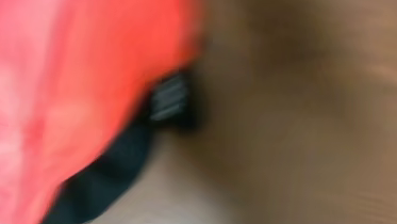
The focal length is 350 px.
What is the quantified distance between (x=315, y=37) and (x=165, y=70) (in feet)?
0.375

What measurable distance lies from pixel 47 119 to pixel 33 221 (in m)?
0.060

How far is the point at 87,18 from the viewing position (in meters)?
0.235

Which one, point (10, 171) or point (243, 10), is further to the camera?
point (243, 10)

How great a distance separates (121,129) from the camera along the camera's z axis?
0.738 feet

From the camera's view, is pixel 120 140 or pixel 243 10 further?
pixel 243 10

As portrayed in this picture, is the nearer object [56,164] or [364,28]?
[56,164]

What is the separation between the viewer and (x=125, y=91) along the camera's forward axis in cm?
22.3

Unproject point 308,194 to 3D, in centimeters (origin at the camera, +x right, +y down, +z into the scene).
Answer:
(7.7, 5.8, 23.2)

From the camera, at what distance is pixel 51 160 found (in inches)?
8.56

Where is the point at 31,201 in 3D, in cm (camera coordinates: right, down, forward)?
(-9.6, 5.2, 21.3)

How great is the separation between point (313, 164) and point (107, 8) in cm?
17.3

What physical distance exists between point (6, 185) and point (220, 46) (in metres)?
0.161

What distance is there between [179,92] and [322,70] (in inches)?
4.27

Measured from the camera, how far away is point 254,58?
25.1cm

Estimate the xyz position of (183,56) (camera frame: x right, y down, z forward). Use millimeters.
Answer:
(-9, -37, 240)

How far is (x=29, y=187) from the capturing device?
215 mm

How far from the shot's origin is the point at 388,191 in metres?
0.229

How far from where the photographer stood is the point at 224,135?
24.2 centimetres

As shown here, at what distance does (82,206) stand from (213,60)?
13.0cm

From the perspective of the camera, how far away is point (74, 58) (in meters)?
0.230
